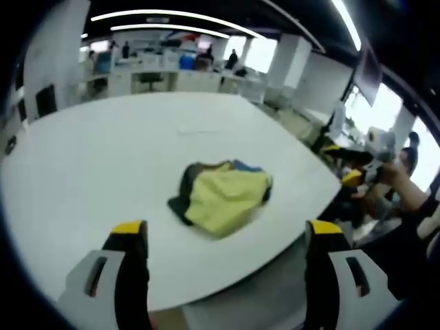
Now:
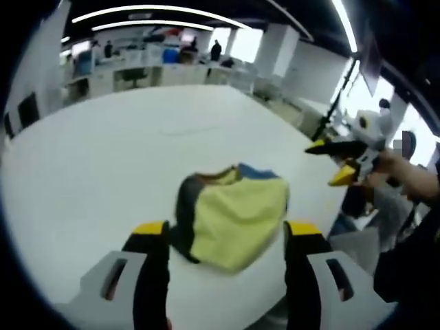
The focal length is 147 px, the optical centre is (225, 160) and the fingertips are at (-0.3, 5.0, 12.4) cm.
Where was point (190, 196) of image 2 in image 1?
[191, 176]
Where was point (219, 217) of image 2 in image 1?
[211, 193]
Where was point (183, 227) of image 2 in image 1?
[182, 196]
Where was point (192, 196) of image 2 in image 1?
[193, 176]
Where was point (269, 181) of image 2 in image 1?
[255, 173]
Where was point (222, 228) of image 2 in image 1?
[212, 201]
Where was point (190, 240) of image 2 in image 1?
[186, 206]
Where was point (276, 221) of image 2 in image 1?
[256, 202]
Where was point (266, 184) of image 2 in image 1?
[251, 175]
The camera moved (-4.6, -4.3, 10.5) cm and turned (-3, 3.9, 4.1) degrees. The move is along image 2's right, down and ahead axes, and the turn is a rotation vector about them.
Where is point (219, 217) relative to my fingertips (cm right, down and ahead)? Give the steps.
In image 1: (211, 193)
Lens distortion: too large to triangulate
Estimated depth ≈ 27.3 cm
Right of the camera ≈ -1.2 cm
Down from the camera ≈ 11.1 cm
From the fingertips = (right, down, depth) − fingertips = (-1.2, 11.1, 27.3) − (-0.3, 5.0, 12.4) = (-0.9, 6.1, 14.9) cm
Between the fingers? no
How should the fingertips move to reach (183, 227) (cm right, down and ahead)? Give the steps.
In image 1: (182, 196)
Lens distortion: too large to triangulate
Estimated depth ≈ 25.6 cm
Right of the camera ≈ -8.3 cm
Down from the camera ≈ 12.9 cm
From the fingertips = (right, down, depth) − fingertips = (-8.3, 12.9, 25.6) − (-0.3, 5.0, 12.4) = (-8.0, 7.9, 13.2) cm
Between the fingers? no
